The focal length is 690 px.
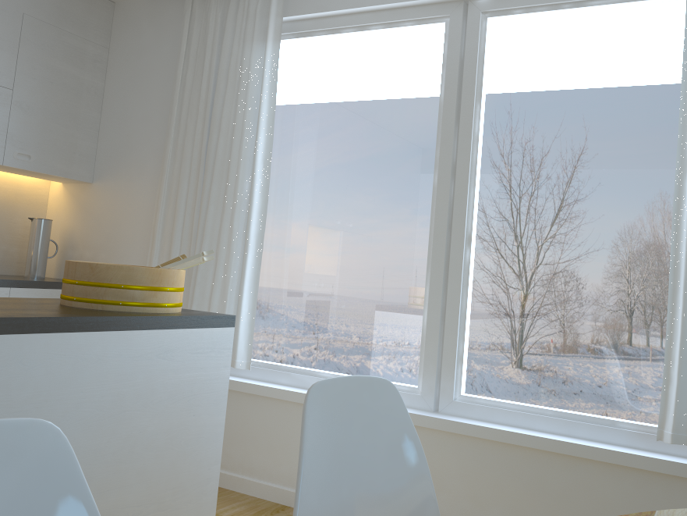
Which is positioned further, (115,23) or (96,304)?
(115,23)

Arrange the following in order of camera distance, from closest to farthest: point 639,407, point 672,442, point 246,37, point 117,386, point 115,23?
point 117,386
point 672,442
point 639,407
point 246,37
point 115,23

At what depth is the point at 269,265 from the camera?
3.68 m

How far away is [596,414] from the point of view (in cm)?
283

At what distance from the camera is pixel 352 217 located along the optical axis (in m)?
3.45

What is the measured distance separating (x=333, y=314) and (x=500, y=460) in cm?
105

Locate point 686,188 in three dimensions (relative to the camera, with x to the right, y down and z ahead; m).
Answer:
(1.30, -0.26, 2.58)

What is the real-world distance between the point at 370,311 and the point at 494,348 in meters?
0.64

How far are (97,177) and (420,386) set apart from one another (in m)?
2.39

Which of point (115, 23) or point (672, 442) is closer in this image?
point (672, 442)

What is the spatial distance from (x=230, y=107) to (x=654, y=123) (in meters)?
2.10

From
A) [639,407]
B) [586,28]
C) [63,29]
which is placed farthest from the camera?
[63,29]

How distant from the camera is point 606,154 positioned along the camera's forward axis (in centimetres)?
287

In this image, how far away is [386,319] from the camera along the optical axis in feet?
10.9

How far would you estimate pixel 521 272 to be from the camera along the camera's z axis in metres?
3.01

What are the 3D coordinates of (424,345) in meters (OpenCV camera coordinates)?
(0.37, 0.40, 3.20)

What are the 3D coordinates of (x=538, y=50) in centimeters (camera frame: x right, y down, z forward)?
(88, -93, 304)

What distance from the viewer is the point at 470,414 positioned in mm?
3054

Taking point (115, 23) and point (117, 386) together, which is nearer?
point (117, 386)

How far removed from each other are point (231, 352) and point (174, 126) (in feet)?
6.39

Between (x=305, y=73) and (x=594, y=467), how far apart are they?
7.69 feet

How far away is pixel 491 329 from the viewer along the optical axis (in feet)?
10.0

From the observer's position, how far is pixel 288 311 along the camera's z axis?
3597 millimetres
